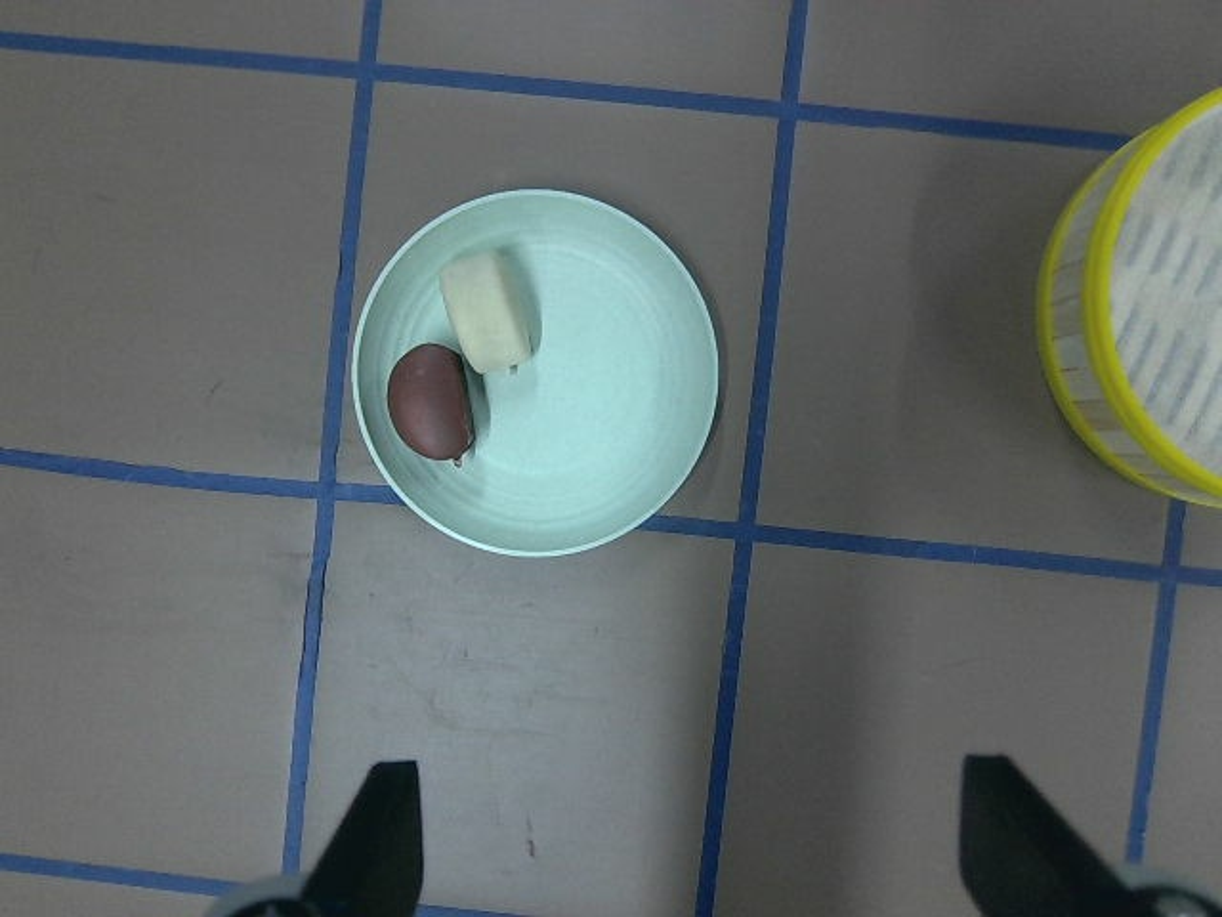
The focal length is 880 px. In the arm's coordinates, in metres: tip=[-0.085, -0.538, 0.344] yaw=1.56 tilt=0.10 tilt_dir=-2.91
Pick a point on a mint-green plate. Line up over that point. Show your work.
Mint-green plate: at (592, 434)
Where the gripper would land: (653, 556)
Offset right in the image ~ -0.035 m
Offset up in the image ~ 0.070 m
Image right, in the arm's axes = (cos(yaw), sin(yaw)) = (cos(1.56), sin(1.56)) = (0.011, 1.000)
Image up, in the arm's axes = (-sin(yaw), cos(yaw)) = (-1.000, 0.011)
Move = offset right * image right + offset up * image up = -0.035 * (0.011, 1.000) + 0.070 * (-1.000, 0.011) = (-0.070, -0.034) m
Goal = tip + move = (-0.085, -0.538) + (-0.070, -0.034) = (-0.155, -0.572) m
Length of the move = sqrt((-0.070)**2 + (-0.034)**2) = 0.078 m
Lined up before the move (within 0.02 m)? 0.078 >= 0.02, so no
